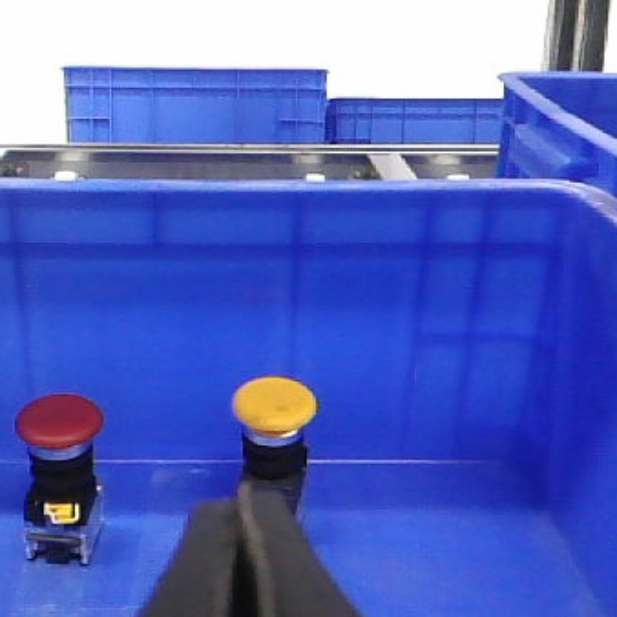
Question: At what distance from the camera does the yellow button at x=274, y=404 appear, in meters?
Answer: 0.408 meters

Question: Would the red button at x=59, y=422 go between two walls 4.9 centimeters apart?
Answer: yes

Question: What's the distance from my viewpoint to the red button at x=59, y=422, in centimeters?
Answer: 40.3 centimeters

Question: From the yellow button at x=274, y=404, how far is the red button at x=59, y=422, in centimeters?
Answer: 9.7 centimeters

